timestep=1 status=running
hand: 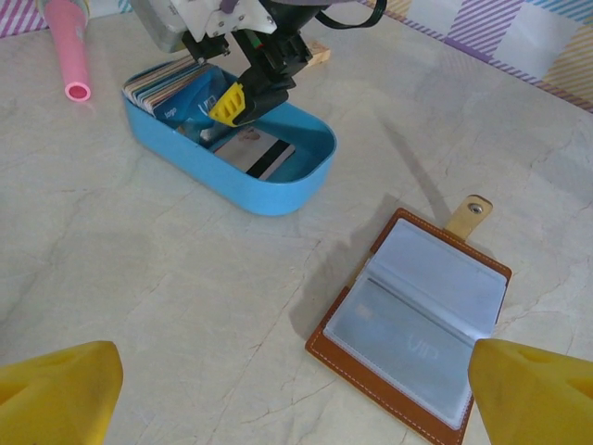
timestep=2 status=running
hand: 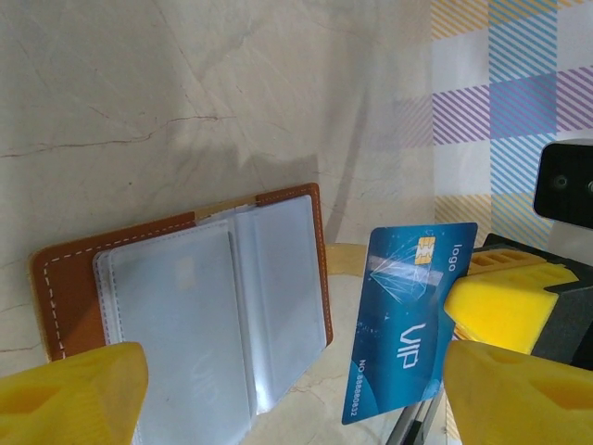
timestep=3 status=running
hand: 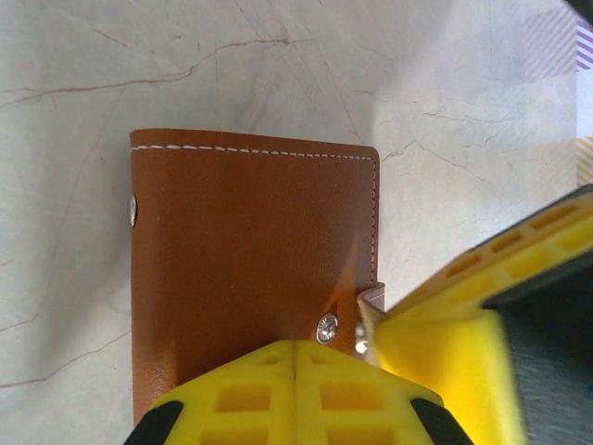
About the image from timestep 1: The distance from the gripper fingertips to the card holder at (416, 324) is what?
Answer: 17.6 cm
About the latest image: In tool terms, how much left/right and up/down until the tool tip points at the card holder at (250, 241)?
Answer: Left 1.0 cm, up 3.2 cm
